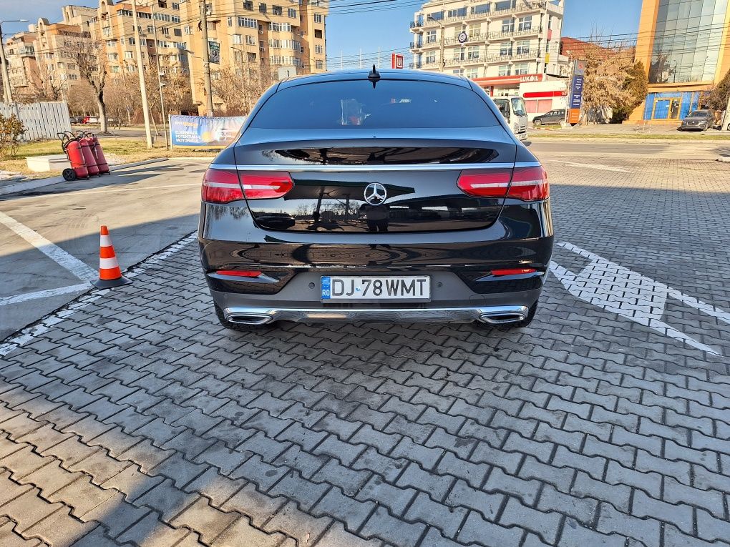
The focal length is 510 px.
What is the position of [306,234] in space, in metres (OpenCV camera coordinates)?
(-0.31, -0.21, 2.72)

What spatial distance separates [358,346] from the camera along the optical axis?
3.58 m

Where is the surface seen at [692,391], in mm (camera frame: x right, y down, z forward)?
(1911, 689, 2969)

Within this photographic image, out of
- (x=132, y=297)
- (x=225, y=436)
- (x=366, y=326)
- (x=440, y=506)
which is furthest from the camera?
(x=132, y=297)

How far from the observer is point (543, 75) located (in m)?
65.4

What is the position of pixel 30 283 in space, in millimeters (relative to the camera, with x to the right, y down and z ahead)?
(-3365, 101, 5117)

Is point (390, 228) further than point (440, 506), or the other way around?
point (390, 228)

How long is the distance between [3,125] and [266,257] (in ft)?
65.7

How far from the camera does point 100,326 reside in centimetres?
402

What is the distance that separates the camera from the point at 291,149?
8.81 feet

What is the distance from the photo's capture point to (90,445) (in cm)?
253

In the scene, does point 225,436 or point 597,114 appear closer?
point 225,436

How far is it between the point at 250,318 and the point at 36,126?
109 ft

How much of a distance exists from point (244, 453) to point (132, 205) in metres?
8.55

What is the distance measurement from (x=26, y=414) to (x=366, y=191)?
7.35 feet

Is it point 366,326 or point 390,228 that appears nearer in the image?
point 390,228

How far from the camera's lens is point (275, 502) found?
7.02 feet

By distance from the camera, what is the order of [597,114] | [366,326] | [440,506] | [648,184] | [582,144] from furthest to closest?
[597,114] → [582,144] → [648,184] → [366,326] → [440,506]

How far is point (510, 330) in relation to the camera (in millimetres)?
3781

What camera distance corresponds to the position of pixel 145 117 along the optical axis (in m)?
22.5

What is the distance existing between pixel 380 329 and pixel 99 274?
3.11 meters

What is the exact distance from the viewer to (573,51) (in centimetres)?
7950

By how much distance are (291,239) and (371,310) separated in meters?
0.59
